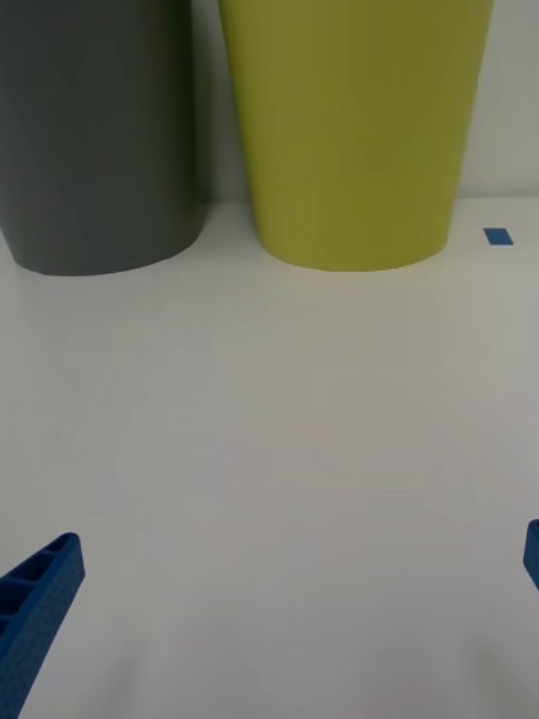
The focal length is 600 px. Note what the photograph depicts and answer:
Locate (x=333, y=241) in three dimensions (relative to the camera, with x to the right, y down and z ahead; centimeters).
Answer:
(4.7, -8.5, 43.4)

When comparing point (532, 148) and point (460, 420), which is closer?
point (460, 420)

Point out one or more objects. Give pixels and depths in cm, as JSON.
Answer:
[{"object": "gray bin", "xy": [84, 95], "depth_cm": 39.2}, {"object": "light green bin", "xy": [353, 80], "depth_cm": 36.6}]

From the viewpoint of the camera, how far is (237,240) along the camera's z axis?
0.51m

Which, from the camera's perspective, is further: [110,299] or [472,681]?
[110,299]

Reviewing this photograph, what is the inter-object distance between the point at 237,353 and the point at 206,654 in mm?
188

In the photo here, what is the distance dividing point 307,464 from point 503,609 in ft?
0.33

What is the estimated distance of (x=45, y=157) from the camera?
1.349ft

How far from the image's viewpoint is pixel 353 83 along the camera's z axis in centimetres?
36.7

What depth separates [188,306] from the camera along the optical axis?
0.41 meters

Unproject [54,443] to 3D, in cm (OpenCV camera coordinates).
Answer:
(-10.4, 4.1, 29.5)

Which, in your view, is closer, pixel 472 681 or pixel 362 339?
pixel 472 681

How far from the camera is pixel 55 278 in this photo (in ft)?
1.52

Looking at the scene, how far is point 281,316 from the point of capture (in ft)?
1.28

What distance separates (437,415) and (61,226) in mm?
302

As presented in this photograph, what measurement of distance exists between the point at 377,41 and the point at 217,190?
0.27 metres

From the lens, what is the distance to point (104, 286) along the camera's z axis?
1.473 feet

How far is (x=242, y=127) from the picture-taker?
440mm
